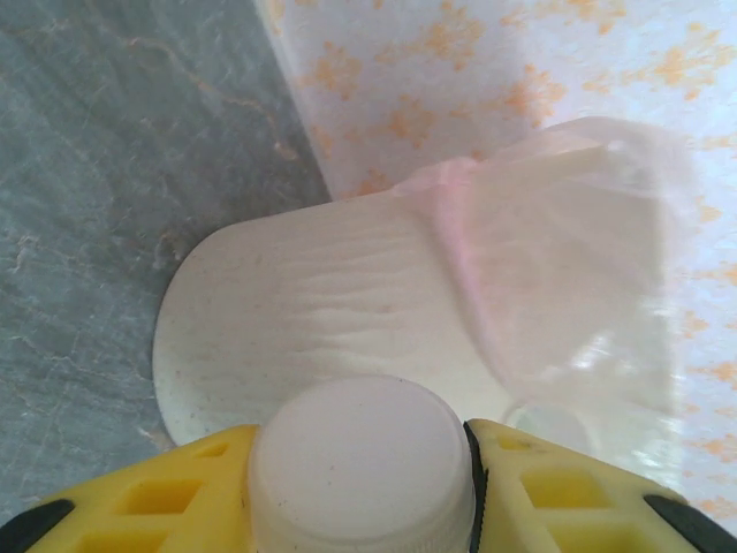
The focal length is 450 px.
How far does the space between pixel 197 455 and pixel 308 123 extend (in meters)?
0.461

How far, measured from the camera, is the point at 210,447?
7.7 centimetres

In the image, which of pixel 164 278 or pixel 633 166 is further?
pixel 164 278

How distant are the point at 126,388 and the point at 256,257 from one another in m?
0.123

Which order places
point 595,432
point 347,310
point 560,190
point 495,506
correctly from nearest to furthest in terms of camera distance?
point 495,506
point 595,432
point 560,190
point 347,310

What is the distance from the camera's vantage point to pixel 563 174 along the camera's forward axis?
0.191 metres

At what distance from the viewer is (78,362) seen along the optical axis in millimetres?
270

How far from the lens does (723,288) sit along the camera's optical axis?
46.7cm

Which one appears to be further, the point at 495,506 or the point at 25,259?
the point at 25,259

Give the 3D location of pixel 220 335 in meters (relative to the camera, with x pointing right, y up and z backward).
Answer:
(-0.087, -0.036, -0.277)

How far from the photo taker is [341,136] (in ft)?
1.697

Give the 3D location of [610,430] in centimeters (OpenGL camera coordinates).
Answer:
(8.8, -5.4, -15.9)

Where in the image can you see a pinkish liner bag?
(564,265)

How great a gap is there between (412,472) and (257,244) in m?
0.251

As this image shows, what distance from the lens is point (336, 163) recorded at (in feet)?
1.731

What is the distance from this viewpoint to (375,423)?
79 mm

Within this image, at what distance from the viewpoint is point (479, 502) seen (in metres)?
0.071

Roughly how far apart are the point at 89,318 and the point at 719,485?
0.809 metres

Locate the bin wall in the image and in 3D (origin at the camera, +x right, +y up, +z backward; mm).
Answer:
(323, 311), at (-21, -18, -239)
